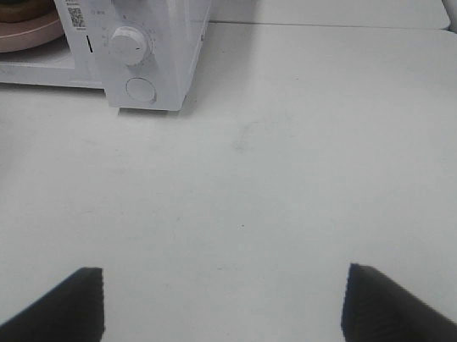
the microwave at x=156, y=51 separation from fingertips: 15 inches
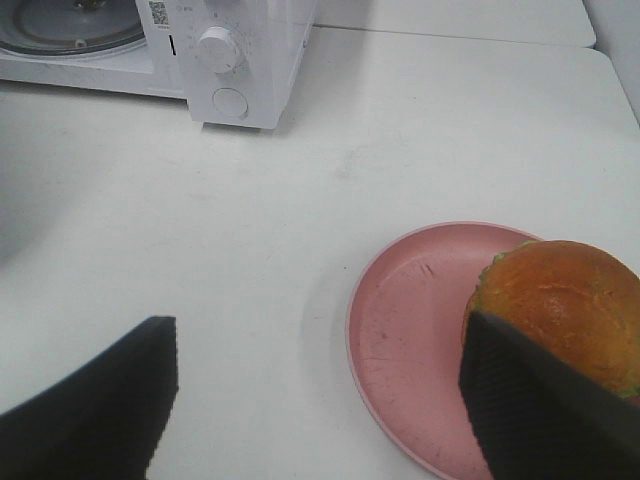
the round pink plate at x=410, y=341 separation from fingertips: 11 inches
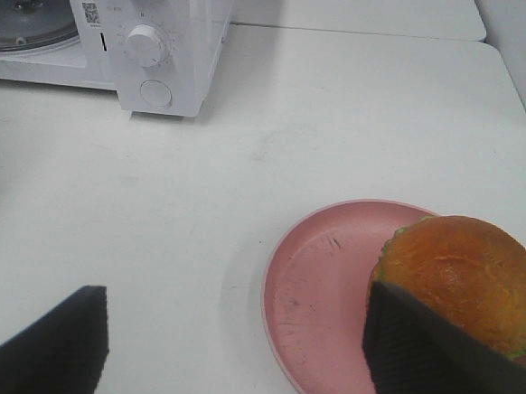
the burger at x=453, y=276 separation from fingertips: 8 inches
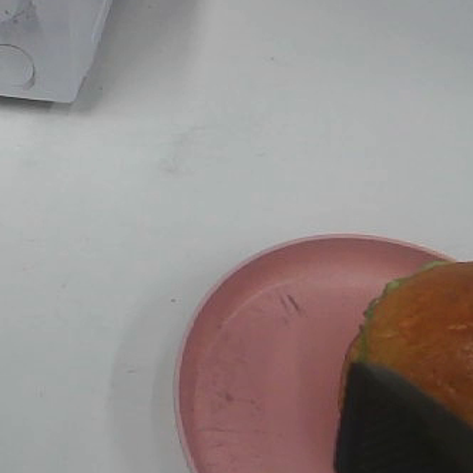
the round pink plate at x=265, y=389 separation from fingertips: 11 inches
